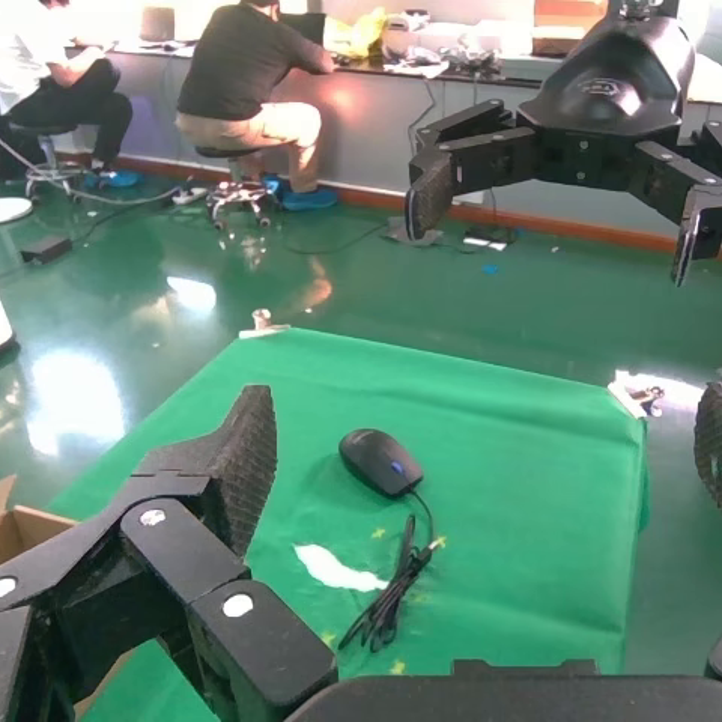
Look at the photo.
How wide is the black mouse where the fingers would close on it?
Roughly 5.7 centimeters.
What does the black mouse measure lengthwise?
around 9.6 centimeters
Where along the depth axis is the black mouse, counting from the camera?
Around 71.9 centimeters.
